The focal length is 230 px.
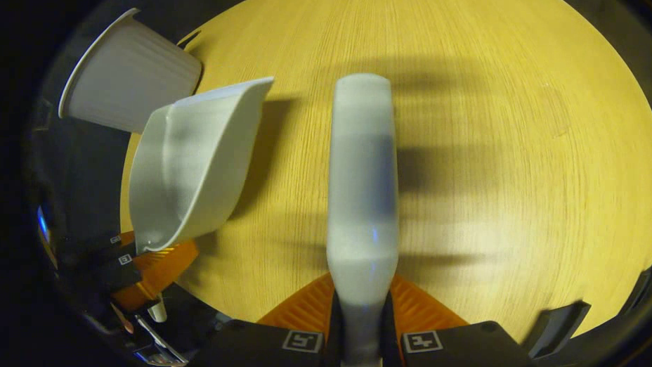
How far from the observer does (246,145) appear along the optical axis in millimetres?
151

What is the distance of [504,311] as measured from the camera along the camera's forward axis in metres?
0.104

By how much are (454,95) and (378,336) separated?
0.185m

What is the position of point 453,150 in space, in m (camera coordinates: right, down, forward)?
(0.087, -0.026, 0.135)

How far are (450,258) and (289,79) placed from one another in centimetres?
22.4

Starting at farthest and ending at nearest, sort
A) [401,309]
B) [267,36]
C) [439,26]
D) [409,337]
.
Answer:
[267,36], [439,26], [401,309], [409,337]

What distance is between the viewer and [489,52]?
121mm

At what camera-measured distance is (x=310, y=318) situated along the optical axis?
0.279 ft

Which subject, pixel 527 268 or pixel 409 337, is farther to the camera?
pixel 527 268

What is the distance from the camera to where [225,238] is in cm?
22.0

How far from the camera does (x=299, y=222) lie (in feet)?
0.590

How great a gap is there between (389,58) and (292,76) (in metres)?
0.095

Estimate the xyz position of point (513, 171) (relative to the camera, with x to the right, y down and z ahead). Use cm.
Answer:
(12.7, -0.9, 11.4)

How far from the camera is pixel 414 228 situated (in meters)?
0.142

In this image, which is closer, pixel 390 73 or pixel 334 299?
pixel 334 299

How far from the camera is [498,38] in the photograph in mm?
114

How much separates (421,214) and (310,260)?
0.097 meters

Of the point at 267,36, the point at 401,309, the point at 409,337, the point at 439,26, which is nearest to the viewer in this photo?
the point at 409,337

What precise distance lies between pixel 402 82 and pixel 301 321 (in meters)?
0.190

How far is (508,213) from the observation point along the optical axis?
0.368ft

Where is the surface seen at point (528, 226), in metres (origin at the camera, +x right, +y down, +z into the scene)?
(0.136, 0.035, 0.104)

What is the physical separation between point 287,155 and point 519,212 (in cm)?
18.9

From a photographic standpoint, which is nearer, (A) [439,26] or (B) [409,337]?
(B) [409,337]
